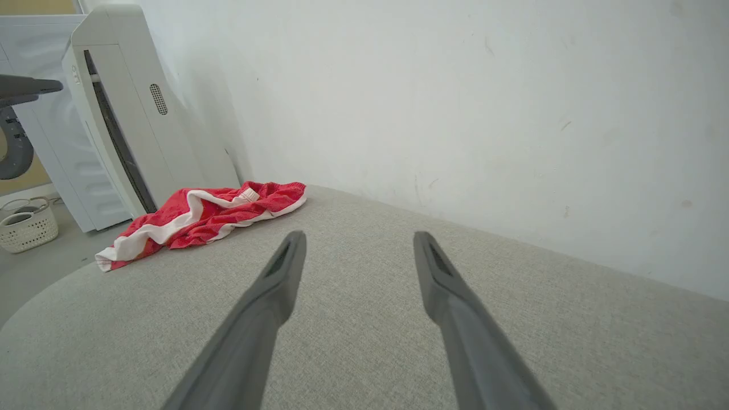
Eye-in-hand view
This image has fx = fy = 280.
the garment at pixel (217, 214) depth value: 40.6 cm
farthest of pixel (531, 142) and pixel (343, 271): pixel (531, 142)
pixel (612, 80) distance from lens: 32.1 cm
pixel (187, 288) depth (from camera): 29.2 cm
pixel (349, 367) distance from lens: 18.9 cm
